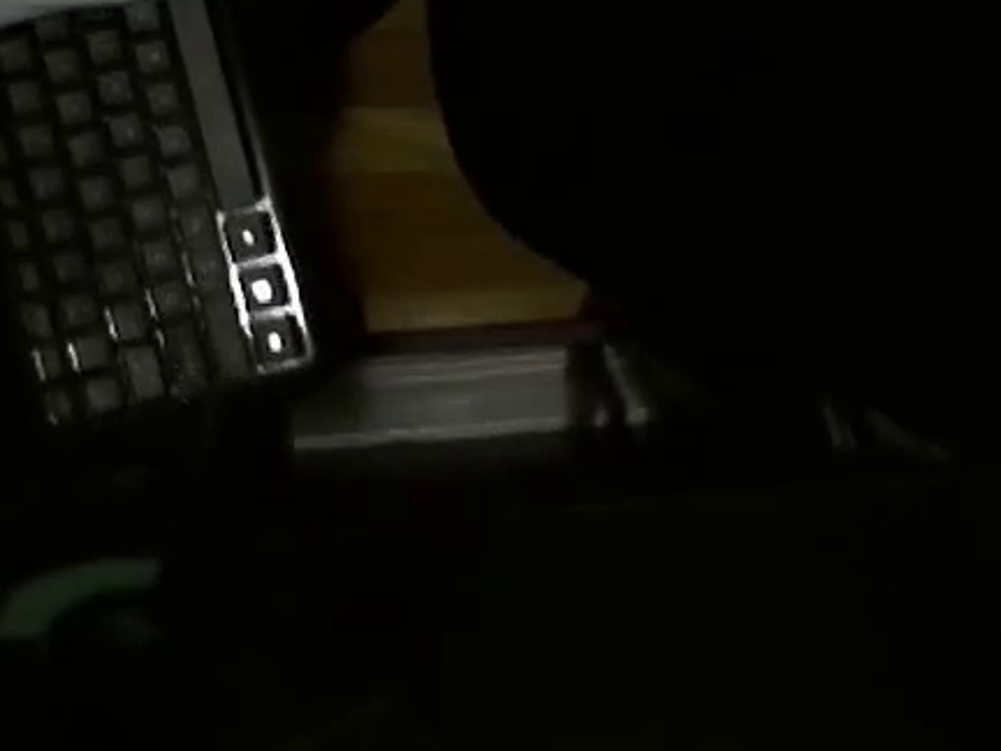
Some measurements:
Seen from the camera, the keyboard lies at a depth of 73.8 centimetres.
The real-world width of the keyboard is close to 11.7 centimetres.
Tip to tip, the keyboard measures about 17.6 centimetres.
